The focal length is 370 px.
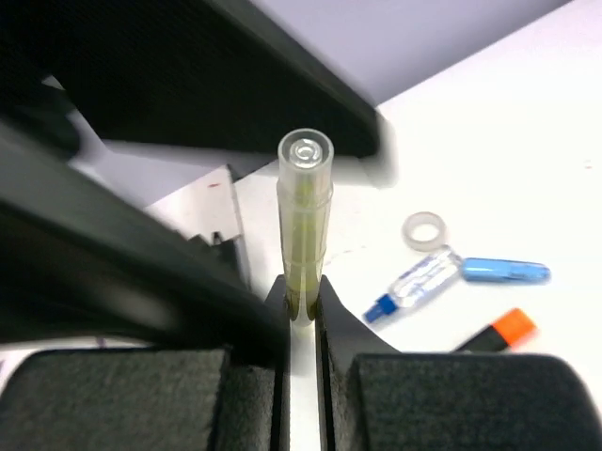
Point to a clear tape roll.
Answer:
[424, 231]

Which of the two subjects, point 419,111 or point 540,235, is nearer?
point 540,235

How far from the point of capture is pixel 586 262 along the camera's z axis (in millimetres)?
383

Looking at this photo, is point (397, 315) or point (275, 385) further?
point (397, 315)

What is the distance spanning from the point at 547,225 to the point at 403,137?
25.4 centimetres

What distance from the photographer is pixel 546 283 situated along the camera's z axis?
38.7 centimetres

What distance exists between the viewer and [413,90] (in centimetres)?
64.4

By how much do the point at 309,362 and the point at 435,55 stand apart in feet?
1.889

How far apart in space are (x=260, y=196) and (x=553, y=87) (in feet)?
1.567

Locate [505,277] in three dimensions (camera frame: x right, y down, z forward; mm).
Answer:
(213, 50, 396)

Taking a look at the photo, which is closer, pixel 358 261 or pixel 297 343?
pixel 297 343

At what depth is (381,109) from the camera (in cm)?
65.0

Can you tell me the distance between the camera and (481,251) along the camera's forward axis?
435 millimetres

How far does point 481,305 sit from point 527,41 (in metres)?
0.473

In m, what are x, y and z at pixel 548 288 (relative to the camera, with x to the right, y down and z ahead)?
(0.252, 0.060, 0.383)

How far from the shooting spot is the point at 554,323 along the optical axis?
364mm

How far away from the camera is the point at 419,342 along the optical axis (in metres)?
0.405

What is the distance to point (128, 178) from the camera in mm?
691
